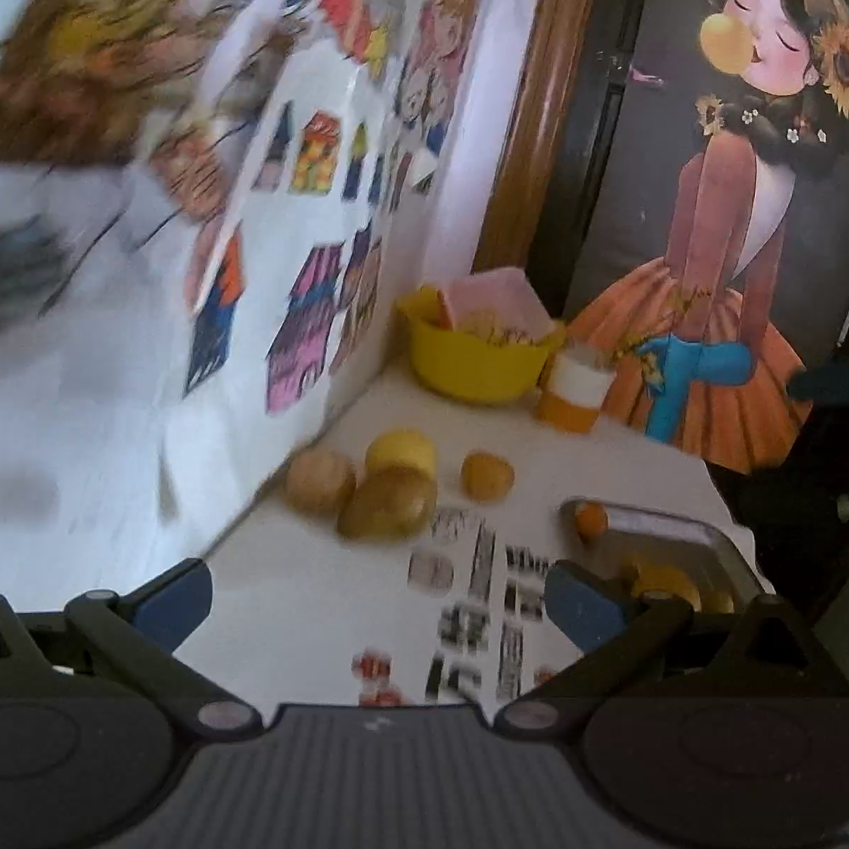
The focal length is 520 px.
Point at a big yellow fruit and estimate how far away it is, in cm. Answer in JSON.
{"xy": [403, 445], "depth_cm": 40.5}
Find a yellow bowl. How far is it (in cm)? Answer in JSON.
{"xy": [462, 366], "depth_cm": 58.9}
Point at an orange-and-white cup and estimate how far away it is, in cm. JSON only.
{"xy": [579, 379], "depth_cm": 59.5}
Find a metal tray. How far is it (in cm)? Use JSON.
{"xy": [696, 547], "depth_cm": 44.5}
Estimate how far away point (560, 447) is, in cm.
58.8
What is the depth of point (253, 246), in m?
0.239
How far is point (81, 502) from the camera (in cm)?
18.1
